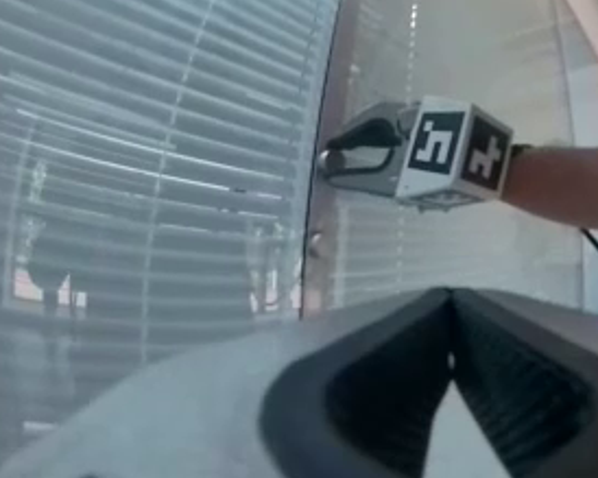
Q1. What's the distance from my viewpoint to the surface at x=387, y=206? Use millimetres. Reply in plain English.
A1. From where the picture was taken, the surface at x=387, y=206 is about 426 mm away.

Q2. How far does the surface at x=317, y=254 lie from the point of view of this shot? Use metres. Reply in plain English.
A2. Relative to the camera, the surface at x=317, y=254 sits at a depth of 0.383 m.

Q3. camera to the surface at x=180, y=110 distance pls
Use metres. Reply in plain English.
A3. The surface at x=180, y=110 sits 0.324 m from the camera.

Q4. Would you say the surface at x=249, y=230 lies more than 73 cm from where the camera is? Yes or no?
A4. No.

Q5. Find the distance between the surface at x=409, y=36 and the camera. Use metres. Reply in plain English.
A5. The distance between the lens and the surface at x=409, y=36 is 0.429 m.

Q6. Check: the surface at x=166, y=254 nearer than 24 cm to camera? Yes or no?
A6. No.

